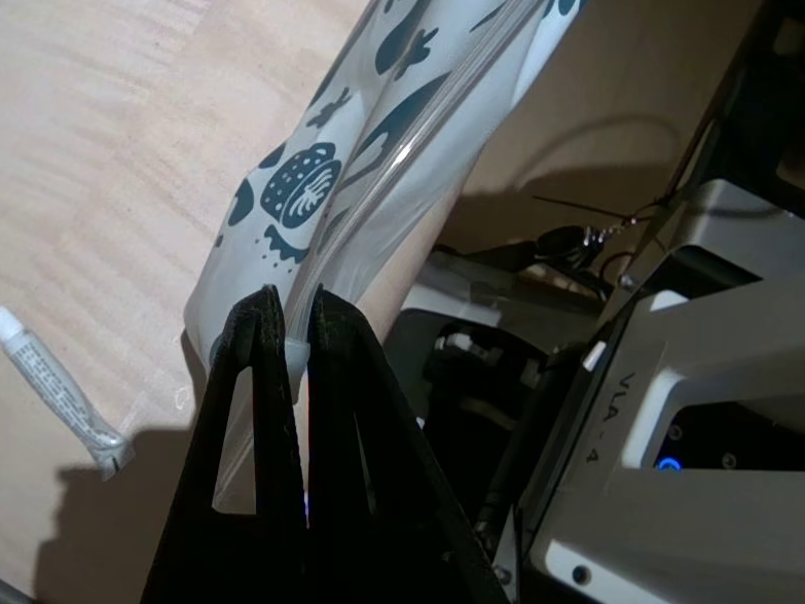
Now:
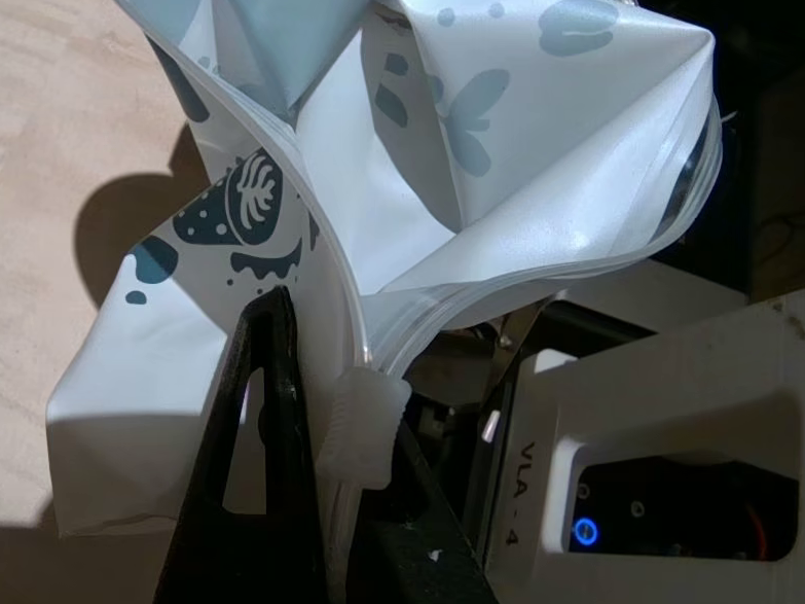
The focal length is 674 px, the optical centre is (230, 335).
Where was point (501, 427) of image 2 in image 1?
[604, 357]
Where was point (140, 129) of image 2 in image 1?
[321, 2]
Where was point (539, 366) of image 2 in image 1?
[655, 305]
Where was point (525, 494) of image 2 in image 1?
[615, 418]
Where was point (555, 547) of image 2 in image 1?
[633, 465]
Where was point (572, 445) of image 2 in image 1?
[671, 377]
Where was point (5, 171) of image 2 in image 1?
[203, 22]
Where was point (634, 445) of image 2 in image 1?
[736, 381]
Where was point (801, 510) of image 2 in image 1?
out of view
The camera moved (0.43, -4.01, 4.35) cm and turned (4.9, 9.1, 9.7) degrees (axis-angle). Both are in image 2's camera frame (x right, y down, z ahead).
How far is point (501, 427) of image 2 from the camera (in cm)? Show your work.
In image 1: (604, 357)
Lens distortion: small
With the camera's turn undone = (604, 357) rotated by (-4.9, -9.1, -9.7) degrees = (479, 361)
Shift in y = 361 - 427 = -66 px
Pixels from centre = 361 - 335 = 26 px
Depth = (focal length * move down - pixels from centre * move ahead) / shift = (674 * (-4.01) - 26 * 4.35) / (-66) = (-2702.74 - 113.1) / (-66) = -2815.84 / (-66) = 42.7 cm
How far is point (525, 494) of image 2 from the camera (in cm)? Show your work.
In image 1: (615, 418)
Lens distortion: small
With the camera's turn undone = (615, 418) rotated by (-4.9, -9.1, -9.7) degrees = (499, 415)
Shift in y = 415 - 494 = -79 px
Pixels from centre = 415 - 335 = 80 px
Depth = (focal length * move down - pixels from centre * move ahead) / shift = (674 * (-4.01) - 80 * 4.35) / (-79) = (-2702.74 - 348) / (-79) = -3050.74 / (-79) = 38.6 cm
